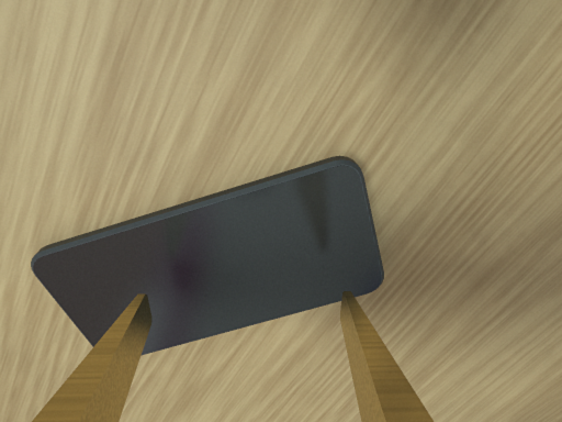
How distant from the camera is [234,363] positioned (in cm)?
21.6

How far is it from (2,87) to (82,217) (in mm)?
59

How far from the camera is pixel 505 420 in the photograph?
26.1cm

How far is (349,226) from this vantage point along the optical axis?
0.17 meters

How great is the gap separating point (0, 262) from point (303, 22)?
0.18 meters

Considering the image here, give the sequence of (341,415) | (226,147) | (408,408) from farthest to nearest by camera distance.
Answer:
(341,415) → (226,147) → (408,408)

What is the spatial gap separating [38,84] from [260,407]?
21.8 centimetres

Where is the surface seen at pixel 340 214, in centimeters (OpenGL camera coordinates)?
(2.7, -0.2, -16.2)

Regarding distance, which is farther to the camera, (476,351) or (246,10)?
(476,351)

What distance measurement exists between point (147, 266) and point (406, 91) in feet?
0.45

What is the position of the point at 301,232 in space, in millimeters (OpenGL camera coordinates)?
(9, -10, -166)

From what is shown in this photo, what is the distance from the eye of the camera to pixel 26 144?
148 millimetres

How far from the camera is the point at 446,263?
0.19m

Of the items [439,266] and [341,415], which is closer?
[439,266]

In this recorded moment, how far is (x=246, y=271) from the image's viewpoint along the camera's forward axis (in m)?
0.17

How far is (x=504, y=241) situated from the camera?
0.18 m

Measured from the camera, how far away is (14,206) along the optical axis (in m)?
0.16
